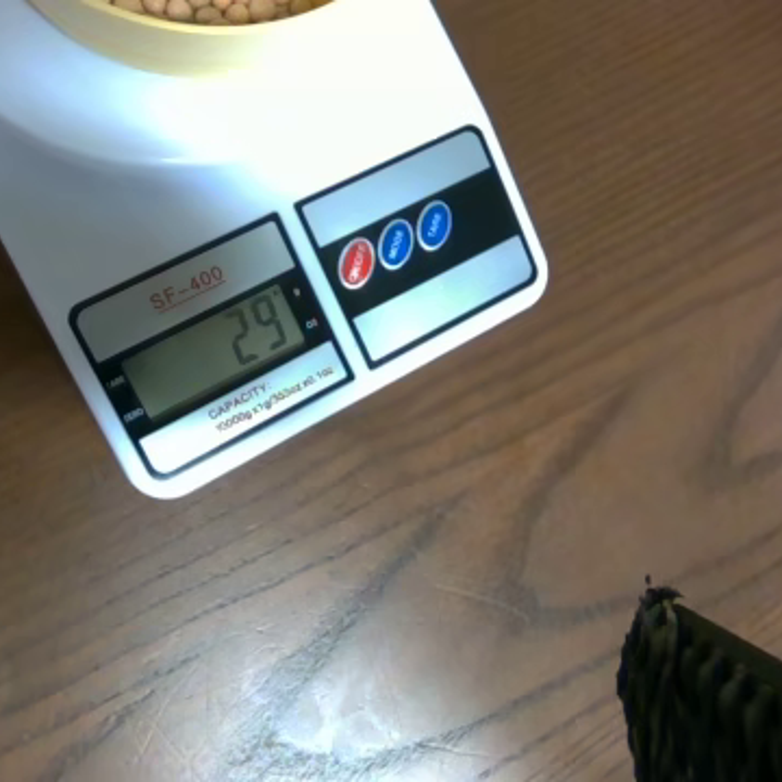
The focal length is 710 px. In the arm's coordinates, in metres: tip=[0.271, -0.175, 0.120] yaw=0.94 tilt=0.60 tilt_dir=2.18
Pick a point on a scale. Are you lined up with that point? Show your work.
Scale: at (261, 218)
Where the gripper would land if lowered vertically: (209, 543)
Offset right in the picture ~ 0.010 m
Offset up in the picture ~ 0.096 m
Picture right, in the arm's axes = (cos(yaw), sin(yaw)) = (cos(0.94), sin(0.94)) = (0.590, 0.808)
Picture up, in the arm's axes = (-sin(yaw), cos(yaw)) = (-0.808, 0.590)
Move = offset right * picture right + offset up * picture up = 0.010 * (0.590, 0.808) + 0.096 * (-0.808, 0.590) = (-0.072, 0.065) m
Goal = tip + move = (0.271, -0.175) + (-0.072, 0.065) = (0.199, -0.110) m
Length of the move = sqrt((-0.072)**2 + 0.065**2) = 0.097 m
Lined up (within 0.02 m)? 0.097 >= 0.02, so no
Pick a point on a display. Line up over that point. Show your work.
Display: at (179, 370)
Where the gripper would land if lowered vertically: (209, 543)
Offset right in the picture ~ -0.011 m
Offset up in the picture ~ 0.051 m
Picture right, in the arm's axes = (cos(yaw), sin(yaw)) = (cos(0.94), sin(0.94)) = (0.590, 0.808)
Picture up, in the arm's axes = (-sin(yaw), cos(yaw)) = (-0.808, 0.590)
Move = offset right * picture right + offset up * picture up = -0.011 * (0.590, 0.808) + 0.051 * (-0.808, 0.590) = (-0.048, 0.021) m
Goal = tip + move = (0.271, -0.175) + (-0.048, 0.021) = (0.223, -0.154) m
Length of the move = sqrt((-0.048)**2 + 0.021**2) = 0.052 m
Lined up to begin with (within 0.02 m)? 0.052 >= 0.02, so no
